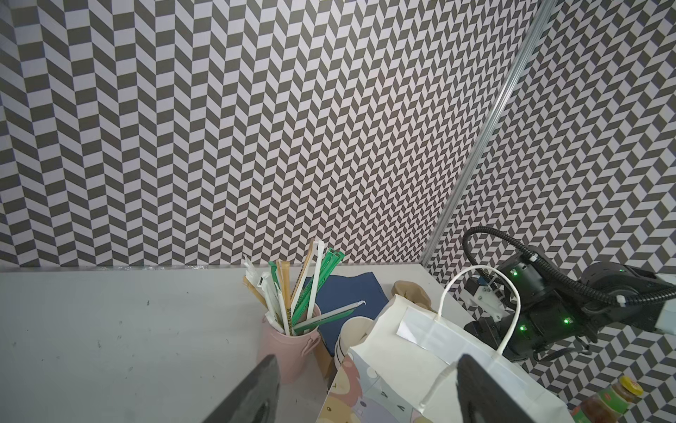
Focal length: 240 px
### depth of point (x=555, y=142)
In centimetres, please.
72.2

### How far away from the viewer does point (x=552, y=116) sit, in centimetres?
73.2

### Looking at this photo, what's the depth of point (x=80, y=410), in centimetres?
31.3

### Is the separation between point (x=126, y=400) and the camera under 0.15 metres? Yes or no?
No.

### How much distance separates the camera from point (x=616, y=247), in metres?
0.601

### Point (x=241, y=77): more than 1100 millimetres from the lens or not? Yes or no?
No.

